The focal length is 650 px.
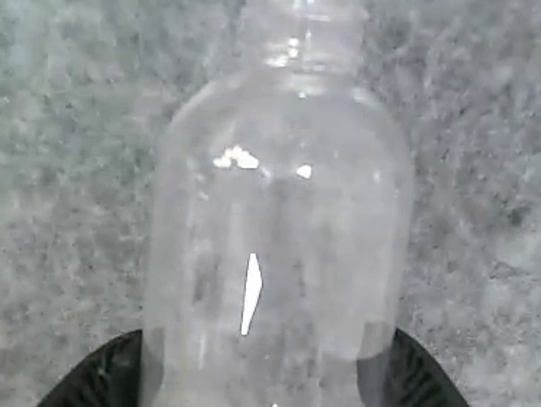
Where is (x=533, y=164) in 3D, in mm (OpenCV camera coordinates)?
(70, -10, 175)

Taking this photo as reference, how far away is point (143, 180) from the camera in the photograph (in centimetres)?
15.6

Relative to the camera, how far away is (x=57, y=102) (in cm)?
15.0

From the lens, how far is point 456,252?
0.574 feet

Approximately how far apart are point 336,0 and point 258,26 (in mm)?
20

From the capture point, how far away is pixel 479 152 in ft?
0.560

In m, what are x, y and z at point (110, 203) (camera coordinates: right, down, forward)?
(-0.038, 0.000, 0.155)

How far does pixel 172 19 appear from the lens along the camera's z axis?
15.2 cm

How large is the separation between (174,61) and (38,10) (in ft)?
0.100

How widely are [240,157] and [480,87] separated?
7.0 centimetres

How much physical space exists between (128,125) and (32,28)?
28 millimetres

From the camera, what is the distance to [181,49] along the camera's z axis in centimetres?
15.3

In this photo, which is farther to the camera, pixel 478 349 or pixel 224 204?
pixel 478 349

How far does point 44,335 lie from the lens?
6.18 inches

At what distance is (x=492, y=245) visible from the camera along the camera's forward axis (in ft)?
0.580

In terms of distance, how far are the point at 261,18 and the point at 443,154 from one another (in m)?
0.058

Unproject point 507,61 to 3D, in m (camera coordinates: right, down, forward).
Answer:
(0.060, -0.036, 0.168)

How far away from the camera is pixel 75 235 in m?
0.155

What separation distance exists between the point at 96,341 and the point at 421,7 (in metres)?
0.114
